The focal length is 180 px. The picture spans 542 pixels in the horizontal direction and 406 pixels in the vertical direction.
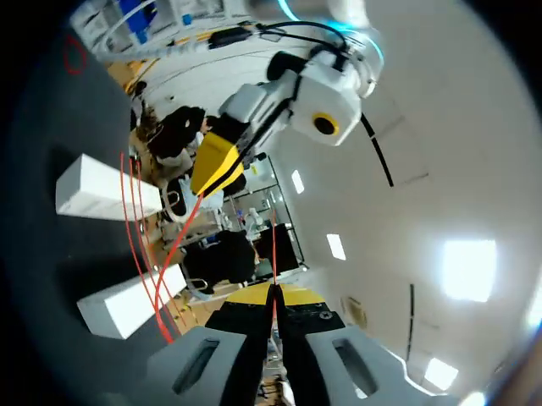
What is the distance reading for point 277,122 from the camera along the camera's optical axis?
0.17m

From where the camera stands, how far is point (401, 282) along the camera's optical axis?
1.79m

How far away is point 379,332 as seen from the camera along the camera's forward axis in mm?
2354

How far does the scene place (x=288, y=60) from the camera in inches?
5.48

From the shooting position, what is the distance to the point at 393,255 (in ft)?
6.29

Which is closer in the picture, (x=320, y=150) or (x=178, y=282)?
(x=178, y=282)

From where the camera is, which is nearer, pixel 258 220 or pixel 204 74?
pixel 204 74

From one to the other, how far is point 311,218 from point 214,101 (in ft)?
12.23

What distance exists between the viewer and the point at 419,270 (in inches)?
57.28

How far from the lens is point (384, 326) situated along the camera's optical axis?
222.2 centimetres

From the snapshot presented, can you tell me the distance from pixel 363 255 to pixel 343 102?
307.7 cm

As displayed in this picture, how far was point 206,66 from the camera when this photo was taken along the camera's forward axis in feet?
5.79

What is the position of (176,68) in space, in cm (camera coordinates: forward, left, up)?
(154.1, 130.5, 183.2)

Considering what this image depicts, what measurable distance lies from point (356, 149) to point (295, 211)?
4.06 meters

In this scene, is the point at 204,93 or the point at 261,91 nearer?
the point at 261,91

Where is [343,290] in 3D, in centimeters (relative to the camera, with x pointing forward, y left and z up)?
(378.6, -165.4, -204.4)

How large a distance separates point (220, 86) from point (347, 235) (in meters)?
3.42

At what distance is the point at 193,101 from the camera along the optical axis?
7.737 feet

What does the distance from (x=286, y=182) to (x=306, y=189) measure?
1497 mm

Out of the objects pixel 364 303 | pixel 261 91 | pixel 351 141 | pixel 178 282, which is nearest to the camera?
pixel 261 91

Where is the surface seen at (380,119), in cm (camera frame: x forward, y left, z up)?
(150.8, -112.9, 93.5)

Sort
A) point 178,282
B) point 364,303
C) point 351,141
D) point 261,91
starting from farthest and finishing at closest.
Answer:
point 364,303 → point 351,141 → point 178,282 → point 261,91

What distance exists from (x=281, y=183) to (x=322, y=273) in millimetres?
3219
